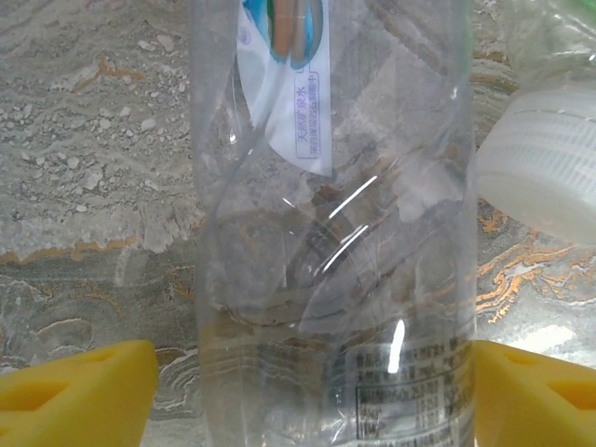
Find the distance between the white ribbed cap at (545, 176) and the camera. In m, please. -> 0.066 m
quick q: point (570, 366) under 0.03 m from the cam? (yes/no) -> no
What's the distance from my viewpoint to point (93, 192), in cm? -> 10.5 cm
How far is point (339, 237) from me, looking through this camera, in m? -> 0.106 m
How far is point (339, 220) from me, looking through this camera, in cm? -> 10.5 cm
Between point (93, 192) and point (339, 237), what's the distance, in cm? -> 7.2 cm
